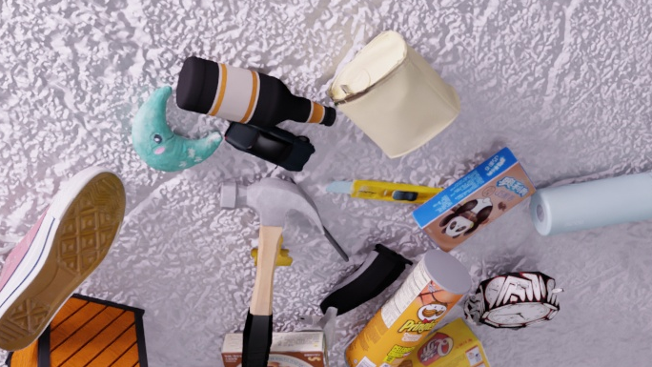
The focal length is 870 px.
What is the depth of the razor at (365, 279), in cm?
119.0
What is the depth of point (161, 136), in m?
0.986
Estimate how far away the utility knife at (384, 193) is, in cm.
113.7
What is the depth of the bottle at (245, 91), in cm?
98.4
